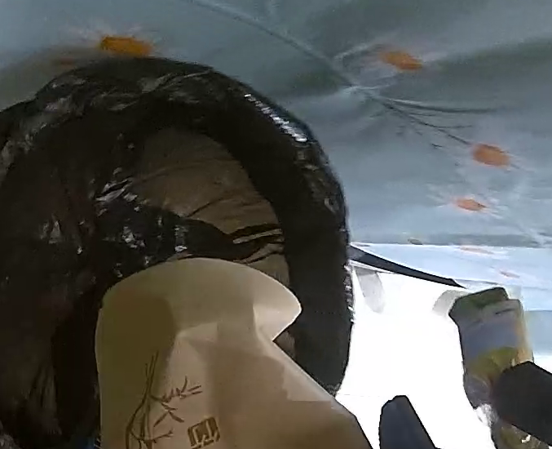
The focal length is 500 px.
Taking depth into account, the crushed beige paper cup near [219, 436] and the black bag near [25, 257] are 0.241 metres apart.
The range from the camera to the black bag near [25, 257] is 0.288 metres.
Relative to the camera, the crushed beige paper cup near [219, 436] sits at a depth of 0.097 metres.
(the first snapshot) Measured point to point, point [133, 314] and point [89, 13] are 0.147 metres apart.
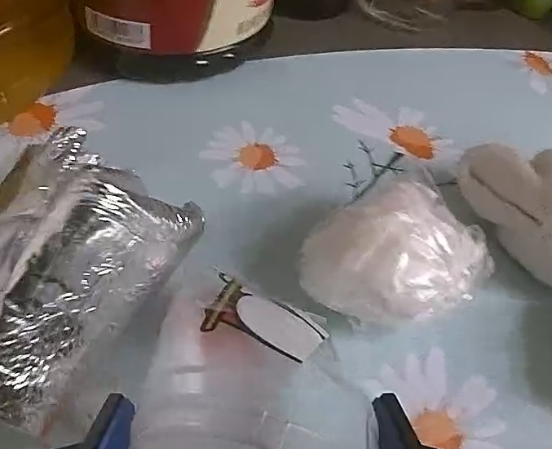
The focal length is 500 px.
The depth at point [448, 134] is 0.239 metres.
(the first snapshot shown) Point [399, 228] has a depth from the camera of 0.404 metres.
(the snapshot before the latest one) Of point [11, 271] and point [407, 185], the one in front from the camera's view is point [11, 271].
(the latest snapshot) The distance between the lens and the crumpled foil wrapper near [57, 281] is 0.113 metres.
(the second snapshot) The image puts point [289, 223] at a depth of 0.194 metres.
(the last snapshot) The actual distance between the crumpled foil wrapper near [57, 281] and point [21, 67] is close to 0.131 metres.
